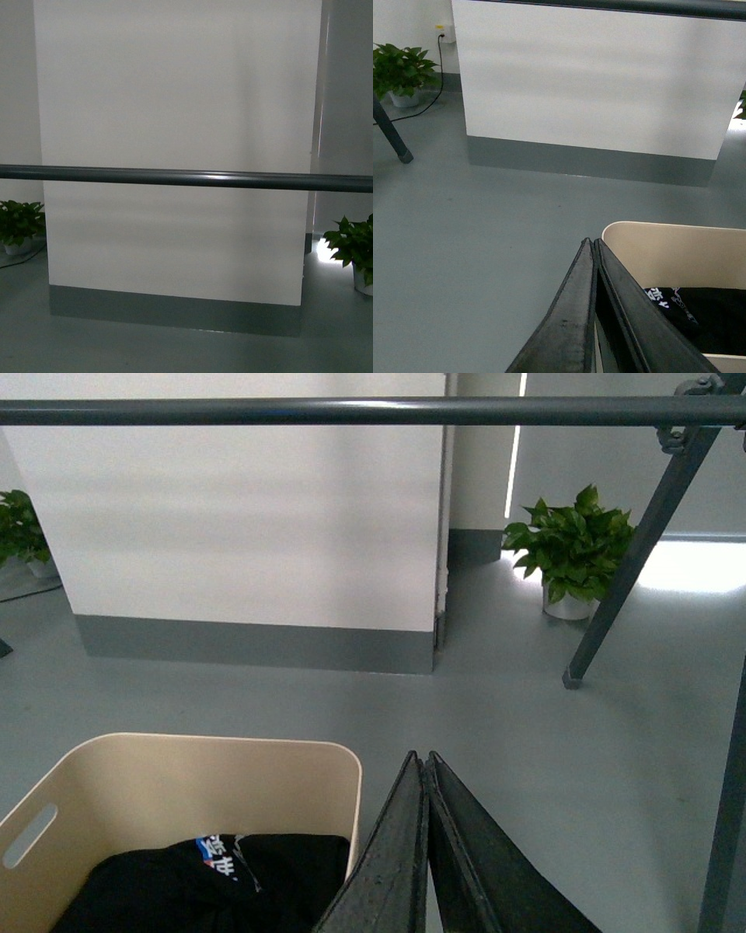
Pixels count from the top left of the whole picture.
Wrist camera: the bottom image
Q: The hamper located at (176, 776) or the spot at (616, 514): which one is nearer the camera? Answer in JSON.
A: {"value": "hamper located at (176, 776)"}
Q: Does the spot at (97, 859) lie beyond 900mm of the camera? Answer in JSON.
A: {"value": false}
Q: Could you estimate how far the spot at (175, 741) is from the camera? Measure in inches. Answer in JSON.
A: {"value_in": 23.0}
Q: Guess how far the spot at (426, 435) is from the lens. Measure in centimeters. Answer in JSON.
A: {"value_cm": 86.3}
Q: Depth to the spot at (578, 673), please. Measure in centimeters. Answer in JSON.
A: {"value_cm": 103.5}
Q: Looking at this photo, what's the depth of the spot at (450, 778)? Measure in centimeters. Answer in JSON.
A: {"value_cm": 8.8}
